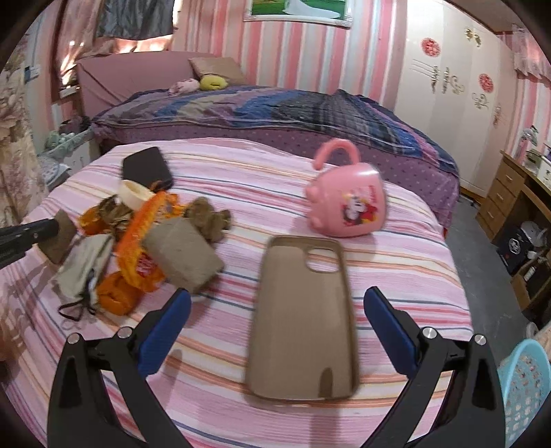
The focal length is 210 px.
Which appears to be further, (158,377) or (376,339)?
(376,339)

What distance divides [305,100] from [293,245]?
114.3cm

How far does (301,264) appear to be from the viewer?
0.628 ft

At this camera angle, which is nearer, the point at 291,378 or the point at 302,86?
the point at 291,378

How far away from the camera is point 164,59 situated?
54.92 inches

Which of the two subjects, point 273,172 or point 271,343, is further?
point 273,172

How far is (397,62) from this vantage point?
152.1cm

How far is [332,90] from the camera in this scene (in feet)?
7.005

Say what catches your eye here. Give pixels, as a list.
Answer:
- blue basket [527,386]

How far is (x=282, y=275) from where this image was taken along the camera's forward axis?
7.10 inches

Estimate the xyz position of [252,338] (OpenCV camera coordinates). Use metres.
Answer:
(-0.017, 0.079, 0.134)

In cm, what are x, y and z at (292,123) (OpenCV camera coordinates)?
(6.1, -37.5, 71.6)

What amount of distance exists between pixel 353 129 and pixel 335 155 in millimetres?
127

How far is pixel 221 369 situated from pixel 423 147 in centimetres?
90.8

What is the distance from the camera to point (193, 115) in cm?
79.6

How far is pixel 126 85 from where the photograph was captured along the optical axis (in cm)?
110.5

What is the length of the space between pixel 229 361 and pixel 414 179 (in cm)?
82.1

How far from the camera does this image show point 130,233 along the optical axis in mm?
144
